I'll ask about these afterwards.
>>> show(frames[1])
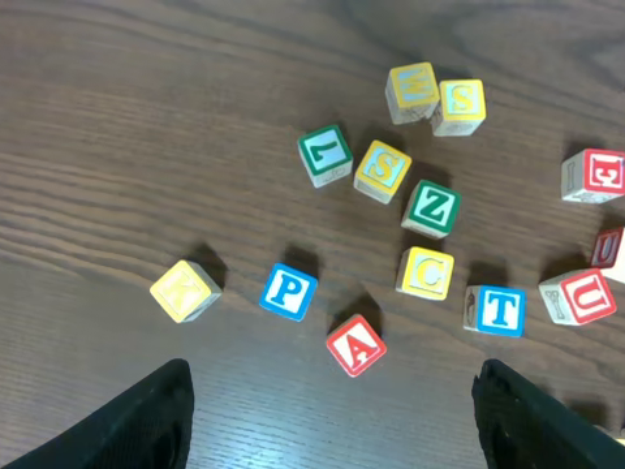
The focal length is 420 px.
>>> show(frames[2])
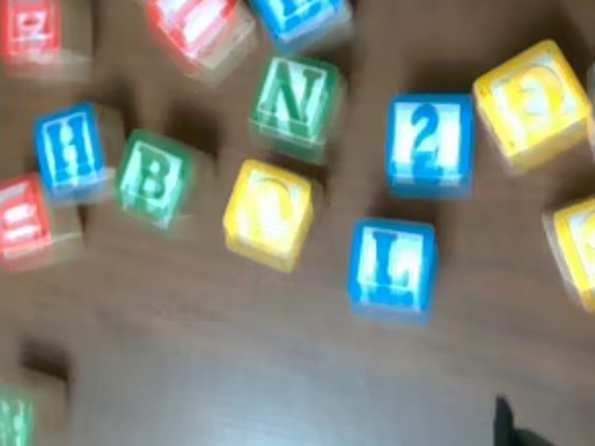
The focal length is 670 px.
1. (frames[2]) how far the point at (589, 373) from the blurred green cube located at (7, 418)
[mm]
The 3D distance between the point at (589, 373) and the blurred green cube located at (7, 418) comes to 253 millimeters.
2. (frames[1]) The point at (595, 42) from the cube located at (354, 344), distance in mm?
The point at (595, 42) and the cube located at (354, 344) are 307 millimeters apart.
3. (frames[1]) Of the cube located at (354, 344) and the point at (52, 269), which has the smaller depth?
Of the two, the cube located at (354, 344) and the point at (52, 269), the one nearest the camera is the cube located at (354, 344).
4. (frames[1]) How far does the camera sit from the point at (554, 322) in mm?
The range from the camera to the point at (554, 322) is 296 millimeters.
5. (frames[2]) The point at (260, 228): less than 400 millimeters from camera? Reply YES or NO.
YES.
